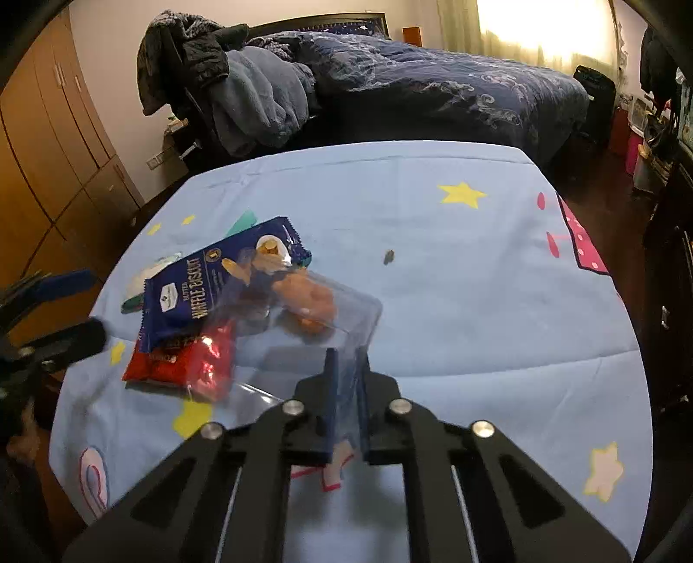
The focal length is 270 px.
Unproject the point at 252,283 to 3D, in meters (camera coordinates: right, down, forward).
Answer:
(-0.063, -0.003, 0.169)

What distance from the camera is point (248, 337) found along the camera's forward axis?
0.165 m

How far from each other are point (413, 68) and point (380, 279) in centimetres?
71.0

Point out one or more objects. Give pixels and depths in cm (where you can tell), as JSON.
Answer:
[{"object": "blue wrapper", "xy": [216, 277], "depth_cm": 17.2}, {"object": "chair", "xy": [189, 108]}, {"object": "clear plastic bag", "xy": [312, 312]}, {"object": "small dark crumb", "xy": [388, 257], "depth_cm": 19.5}, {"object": "wooden wardrobe", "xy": [47, 152]}, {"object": "dark blue quilt", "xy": [433, 82], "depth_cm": 45.9}]

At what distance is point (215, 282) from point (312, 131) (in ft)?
2.580

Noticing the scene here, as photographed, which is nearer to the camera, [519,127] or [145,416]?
[145,416]

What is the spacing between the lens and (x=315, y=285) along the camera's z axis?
0.536ft

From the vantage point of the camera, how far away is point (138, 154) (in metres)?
1.380

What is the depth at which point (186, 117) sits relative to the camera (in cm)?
89.5

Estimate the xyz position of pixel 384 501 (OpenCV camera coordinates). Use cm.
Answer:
(1.8, 10.4, 9.8)

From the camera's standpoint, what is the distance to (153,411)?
0.466 feet

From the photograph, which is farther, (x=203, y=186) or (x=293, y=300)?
(x=203, y=186)

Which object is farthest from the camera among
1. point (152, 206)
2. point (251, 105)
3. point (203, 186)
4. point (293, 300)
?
point (152, 206)

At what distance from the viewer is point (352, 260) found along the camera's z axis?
0.653 feet

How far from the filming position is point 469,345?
0.465 feet

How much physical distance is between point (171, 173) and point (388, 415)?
91.45 inches

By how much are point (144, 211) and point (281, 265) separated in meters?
1.969

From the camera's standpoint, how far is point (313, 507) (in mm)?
100
